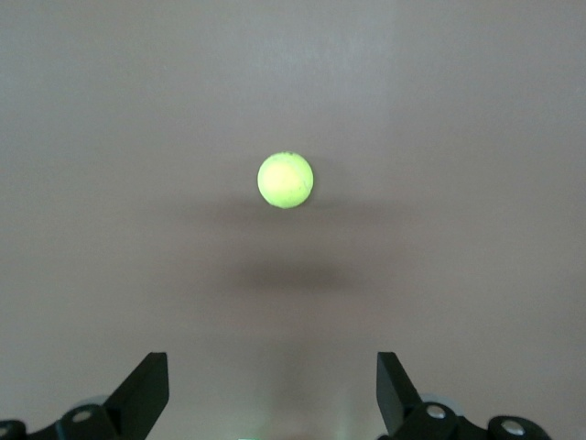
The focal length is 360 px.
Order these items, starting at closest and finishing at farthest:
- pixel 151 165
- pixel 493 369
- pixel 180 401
pixel 151 165, pixel 493 369, pixel 180 401

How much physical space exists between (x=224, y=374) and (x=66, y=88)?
44.3cm

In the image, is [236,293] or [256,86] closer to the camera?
[256,86]

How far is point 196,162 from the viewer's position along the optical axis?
0.451 metres

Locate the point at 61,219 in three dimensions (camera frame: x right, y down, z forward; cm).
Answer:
(-31.8, -0.6, 47.8)

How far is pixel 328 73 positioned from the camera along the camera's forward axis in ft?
1.366

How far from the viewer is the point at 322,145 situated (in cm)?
43.9

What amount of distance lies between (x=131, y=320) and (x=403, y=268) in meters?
0.396

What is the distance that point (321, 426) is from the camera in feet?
1.820

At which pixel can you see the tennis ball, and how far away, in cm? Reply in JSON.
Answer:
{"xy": [284, 181], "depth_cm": 39.8}

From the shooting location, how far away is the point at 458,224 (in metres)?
0.459

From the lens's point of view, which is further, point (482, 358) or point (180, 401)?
point (180, 401)

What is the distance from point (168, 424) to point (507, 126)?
0.654 m

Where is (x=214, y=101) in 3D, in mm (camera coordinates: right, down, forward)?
(-99, -149, 430)

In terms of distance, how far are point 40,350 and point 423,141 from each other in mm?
628

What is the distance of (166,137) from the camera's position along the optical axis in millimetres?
444

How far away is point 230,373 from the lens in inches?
21.03

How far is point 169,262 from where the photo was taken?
48.9 centimetres
